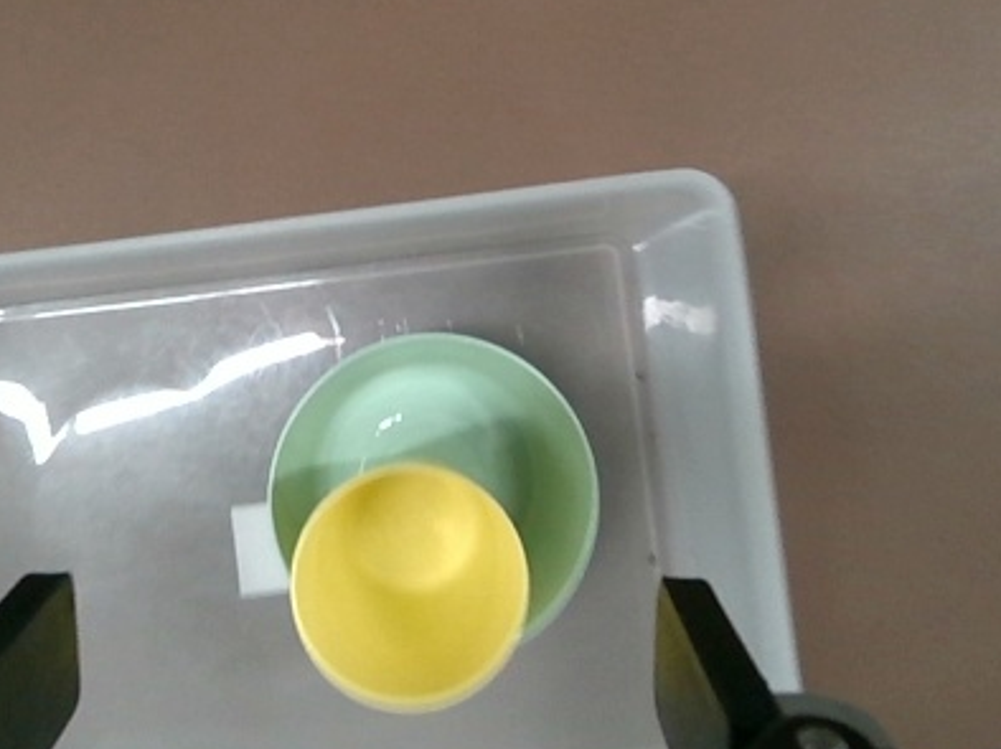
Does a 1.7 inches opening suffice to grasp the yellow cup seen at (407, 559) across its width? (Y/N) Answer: N
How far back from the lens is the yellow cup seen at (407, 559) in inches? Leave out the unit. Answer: 14.1
